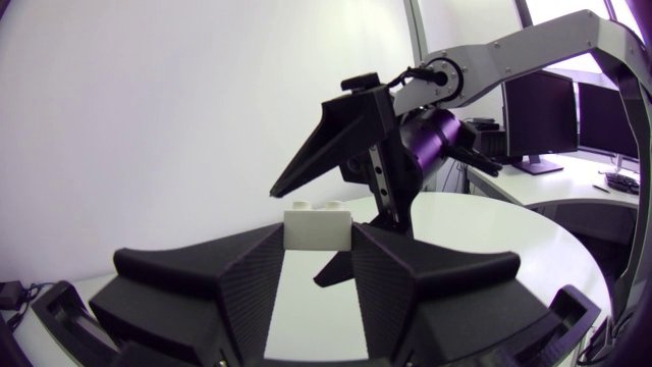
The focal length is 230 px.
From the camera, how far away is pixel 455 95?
6.93 inches

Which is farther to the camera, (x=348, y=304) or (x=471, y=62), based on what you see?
(x=348, y=304)

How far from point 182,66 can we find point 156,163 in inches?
10.70

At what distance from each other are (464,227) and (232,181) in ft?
2.258

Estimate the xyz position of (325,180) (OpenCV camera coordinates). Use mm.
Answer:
(38, 55, 847)

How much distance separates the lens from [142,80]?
0.455m

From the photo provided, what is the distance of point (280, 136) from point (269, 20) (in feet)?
1.265

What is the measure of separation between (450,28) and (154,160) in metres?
2.059

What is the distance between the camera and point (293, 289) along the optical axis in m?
0.436

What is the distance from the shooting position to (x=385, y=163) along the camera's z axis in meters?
0.164

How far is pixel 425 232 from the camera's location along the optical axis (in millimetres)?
568

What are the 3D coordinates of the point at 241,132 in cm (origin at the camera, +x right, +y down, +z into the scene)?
(-21.3, -9.9, 64.7)

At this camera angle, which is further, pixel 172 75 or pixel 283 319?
pixel 172 75

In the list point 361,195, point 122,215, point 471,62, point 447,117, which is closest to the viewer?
point 471,62

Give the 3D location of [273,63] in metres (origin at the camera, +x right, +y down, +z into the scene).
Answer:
(-0.130, -0.319, 0.668)

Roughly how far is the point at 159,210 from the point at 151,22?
0.532m

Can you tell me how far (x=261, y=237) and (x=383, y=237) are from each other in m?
0.046

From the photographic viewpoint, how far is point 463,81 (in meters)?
0.172

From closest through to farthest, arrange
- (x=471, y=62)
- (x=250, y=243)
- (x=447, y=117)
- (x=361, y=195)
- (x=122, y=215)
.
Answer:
1. (x=250, y=243)
2. (x=471, y=62)
3. (x=447, y=117)
4. (x=122, y=215)
5. (x=361, y=195)

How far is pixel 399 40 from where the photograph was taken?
3.276 feet

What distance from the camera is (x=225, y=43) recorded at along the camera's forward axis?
57.1cm

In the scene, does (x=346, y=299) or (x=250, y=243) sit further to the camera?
(x=346, y=299)

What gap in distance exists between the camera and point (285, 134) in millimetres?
728
